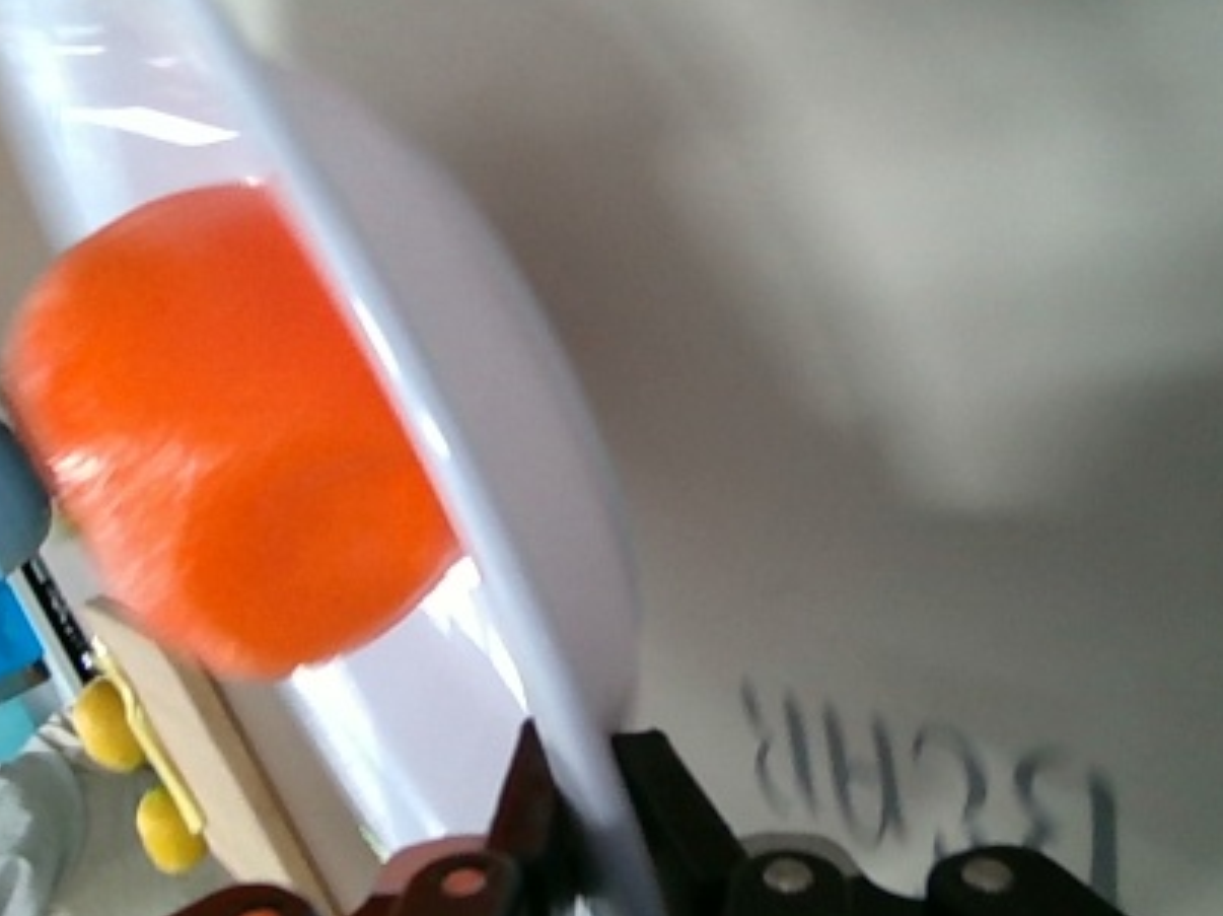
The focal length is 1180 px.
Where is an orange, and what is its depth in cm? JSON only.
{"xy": [205, 409], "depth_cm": 14.4}
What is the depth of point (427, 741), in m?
0.235
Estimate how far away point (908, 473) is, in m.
0.158
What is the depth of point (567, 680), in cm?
11.4
